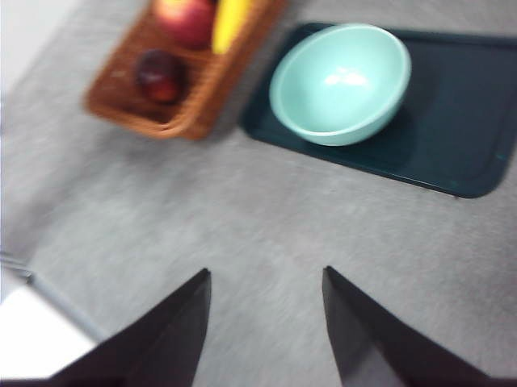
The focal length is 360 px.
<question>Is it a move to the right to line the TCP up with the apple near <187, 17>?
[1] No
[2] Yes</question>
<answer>1</answer>
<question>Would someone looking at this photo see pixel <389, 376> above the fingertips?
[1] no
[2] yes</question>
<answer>1</answer>
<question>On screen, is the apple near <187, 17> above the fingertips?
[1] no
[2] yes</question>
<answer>2</answer>
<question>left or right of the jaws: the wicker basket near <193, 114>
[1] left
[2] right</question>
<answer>1</answer>
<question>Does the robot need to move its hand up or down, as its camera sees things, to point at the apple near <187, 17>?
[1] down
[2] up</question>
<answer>2</answer>
